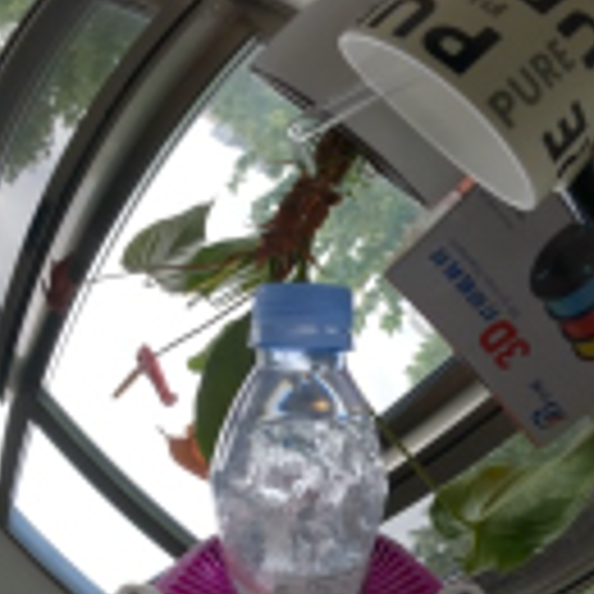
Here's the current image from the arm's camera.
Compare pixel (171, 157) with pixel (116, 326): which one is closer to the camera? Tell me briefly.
Measured from the camera, the closer of pixel (171, 157) and pixel (116, 326) is pixel (171, 157).
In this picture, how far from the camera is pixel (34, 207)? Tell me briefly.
The depth of pixel (34, 207) is 776 millimetres.
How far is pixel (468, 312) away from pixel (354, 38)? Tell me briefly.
The straight-line distance between pixel (468, 312) and pixel (354, 38) is 216 millimetres.
